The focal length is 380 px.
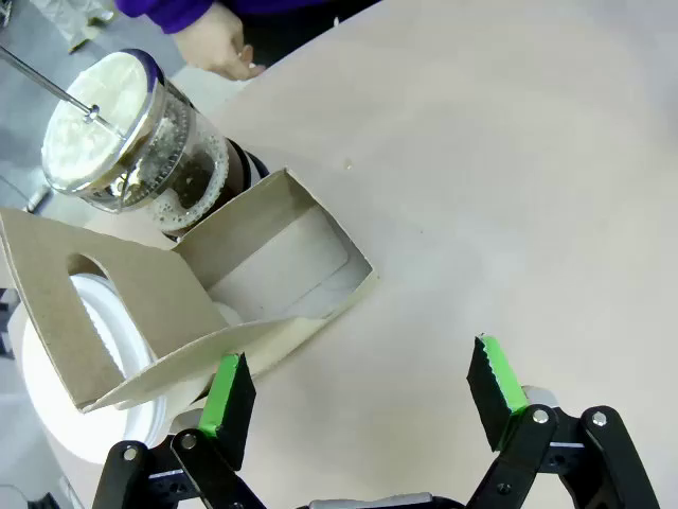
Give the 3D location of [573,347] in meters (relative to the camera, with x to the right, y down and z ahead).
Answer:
(0.186, 0.069, 0.259)

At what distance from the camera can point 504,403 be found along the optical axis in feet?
0.312

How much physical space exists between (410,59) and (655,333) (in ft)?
1.090

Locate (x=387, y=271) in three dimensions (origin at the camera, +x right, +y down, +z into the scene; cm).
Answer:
(3.8, 0.9, 29.7)

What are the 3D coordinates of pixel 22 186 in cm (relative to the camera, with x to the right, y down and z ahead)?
(-158.6, -37.1, 143.7)

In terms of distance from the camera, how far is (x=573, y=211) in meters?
0.276

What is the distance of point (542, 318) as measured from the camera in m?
0.268

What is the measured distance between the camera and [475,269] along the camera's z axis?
0.285 meters

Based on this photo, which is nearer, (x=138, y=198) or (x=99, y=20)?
(x=138, y=198)

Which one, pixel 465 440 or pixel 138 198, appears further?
pixel 465 440

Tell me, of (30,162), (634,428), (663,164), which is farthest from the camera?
(30,162)

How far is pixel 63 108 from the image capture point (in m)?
0.179

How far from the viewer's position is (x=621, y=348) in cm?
25.0

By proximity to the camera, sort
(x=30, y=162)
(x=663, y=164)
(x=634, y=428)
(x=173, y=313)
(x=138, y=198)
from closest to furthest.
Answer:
1. (x=173, y=313)
2. (x=138, y=198)
3. (x=634, y=428)
4. (x=663, y=164)
5. (x=30, y=162)

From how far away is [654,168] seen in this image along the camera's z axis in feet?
0.869

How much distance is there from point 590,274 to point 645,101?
20.2 cm

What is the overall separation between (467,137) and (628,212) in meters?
0.160

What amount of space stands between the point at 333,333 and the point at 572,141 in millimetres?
266

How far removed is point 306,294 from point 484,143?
195 millimetres

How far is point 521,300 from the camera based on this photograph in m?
0.274

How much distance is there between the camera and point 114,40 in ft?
5.008

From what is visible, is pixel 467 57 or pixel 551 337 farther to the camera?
pixel 467 57

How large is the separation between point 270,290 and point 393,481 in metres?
0.186
